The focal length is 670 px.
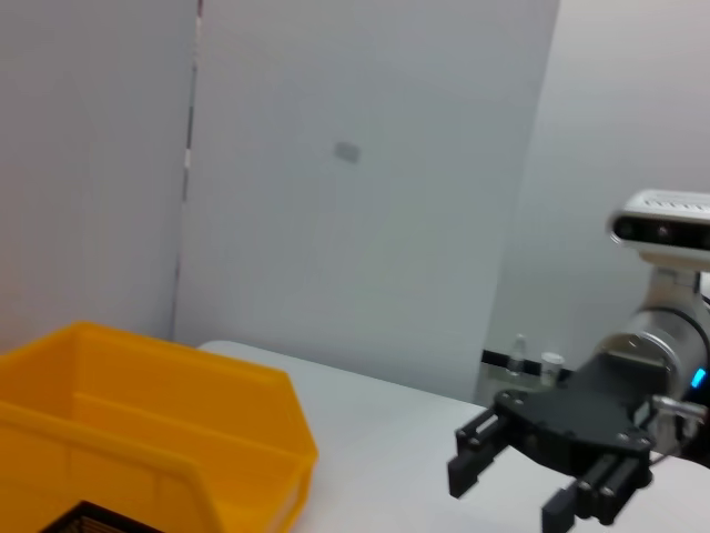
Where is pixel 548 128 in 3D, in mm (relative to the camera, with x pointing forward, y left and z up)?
(2603, -770, 539)

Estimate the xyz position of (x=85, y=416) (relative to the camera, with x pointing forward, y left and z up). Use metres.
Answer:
(0.550, 0.211, -0.120)

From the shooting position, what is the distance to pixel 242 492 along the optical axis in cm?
52.8

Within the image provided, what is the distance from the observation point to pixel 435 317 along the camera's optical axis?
822 millimetres

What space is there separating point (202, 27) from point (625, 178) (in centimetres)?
215.6

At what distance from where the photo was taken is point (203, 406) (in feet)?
1.72

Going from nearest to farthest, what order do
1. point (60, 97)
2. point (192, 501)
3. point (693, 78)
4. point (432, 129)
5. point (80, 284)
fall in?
point (192, 501)
point (60, 97)
point (80, 284)
point (432, 129)
point (693, 78)

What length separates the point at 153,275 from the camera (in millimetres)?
814

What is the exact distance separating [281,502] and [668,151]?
246.7 centimetres

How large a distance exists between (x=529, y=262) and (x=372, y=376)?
205.4 centimetres

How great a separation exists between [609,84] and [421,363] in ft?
6.68

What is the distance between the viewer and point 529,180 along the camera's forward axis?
2684mm

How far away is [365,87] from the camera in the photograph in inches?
30.57

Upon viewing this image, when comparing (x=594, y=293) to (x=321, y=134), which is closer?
(x=321, y=134)

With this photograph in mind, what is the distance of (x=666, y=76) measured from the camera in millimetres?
2445

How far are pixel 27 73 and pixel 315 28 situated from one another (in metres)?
0.36

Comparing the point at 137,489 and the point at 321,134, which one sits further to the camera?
the point at 321,134

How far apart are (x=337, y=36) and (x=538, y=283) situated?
219.6cm

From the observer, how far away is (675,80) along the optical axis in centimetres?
244.1

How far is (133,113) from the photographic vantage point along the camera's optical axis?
0.69 metres

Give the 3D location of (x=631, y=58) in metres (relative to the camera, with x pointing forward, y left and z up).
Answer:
(2.453, -1.022, 0.758)

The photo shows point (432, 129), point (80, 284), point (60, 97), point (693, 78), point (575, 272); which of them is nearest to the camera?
point (60, 97)

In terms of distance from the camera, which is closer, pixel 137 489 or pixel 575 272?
pixel 137 489
